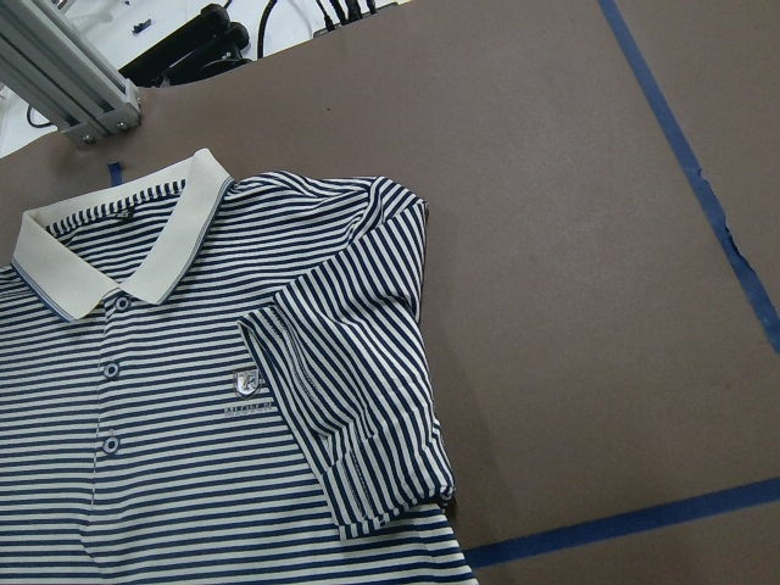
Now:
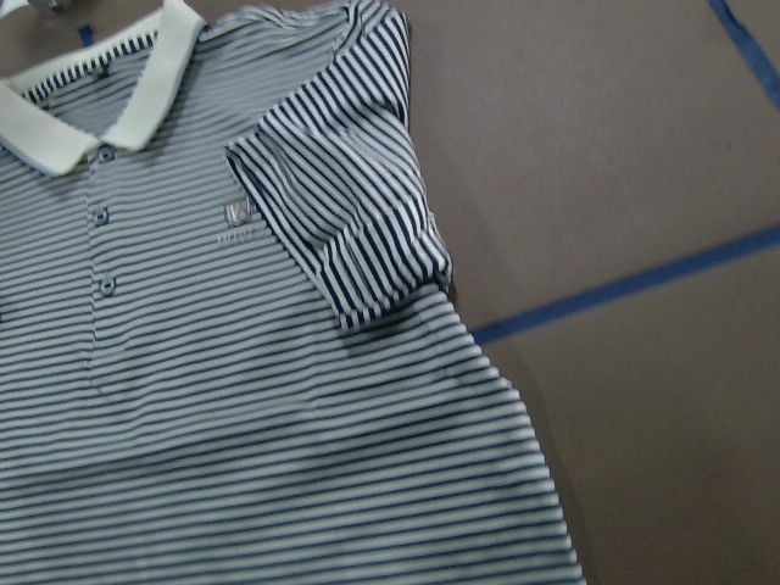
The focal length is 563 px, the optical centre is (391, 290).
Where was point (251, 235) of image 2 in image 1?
[258, 411]
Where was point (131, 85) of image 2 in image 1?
[154, 231]
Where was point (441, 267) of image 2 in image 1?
[443, 489]
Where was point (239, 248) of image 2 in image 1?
[244, 422]
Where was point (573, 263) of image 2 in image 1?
[573, 491]
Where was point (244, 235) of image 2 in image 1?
[251, 409]
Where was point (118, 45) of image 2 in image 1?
[145, 189]
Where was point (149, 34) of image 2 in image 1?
[176, 181]
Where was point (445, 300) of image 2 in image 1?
[444, 520]
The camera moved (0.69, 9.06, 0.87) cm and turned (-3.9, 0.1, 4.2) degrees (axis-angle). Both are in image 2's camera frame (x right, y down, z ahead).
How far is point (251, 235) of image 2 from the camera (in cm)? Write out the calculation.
Same point in image 1: (258, 411)
Lens distortion: small
Corrected for the turn = (258, 411) rotated by (3.9, -0.1, -4.2) degrees = (266, 381)
Disparity in y = 381 - 235 = 146 px
Pixels from centre = 381 - 290 = 91 px
Depth = (focal length · move down - pixels from centre · move ahead) / disparity = (563 · 9.06 - 91 · 0.87) / 146 = (5100.78 - 79.17) / 146 = 5021.61 / 146 = 34.4 cm
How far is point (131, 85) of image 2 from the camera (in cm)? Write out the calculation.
Same point in image 1: (154, 231)
Lens distortion: small
Corrected for the turn = (154, 231) rotated by (3.9, -0.1, -4.2) degrees = (146, 210)
Disparity in y = 210 - 85 = 125 px
Pixels from centre = 210 - 290 = -80 px
Depth = (focal length · move down - pixels from centre · move ahead) / disparity = (563 · 9.06 - (-80) · 0.87) / 125 = (5100.78 - (-69.6)) / 125 = 5170.38 / 125 = 41.4 cm
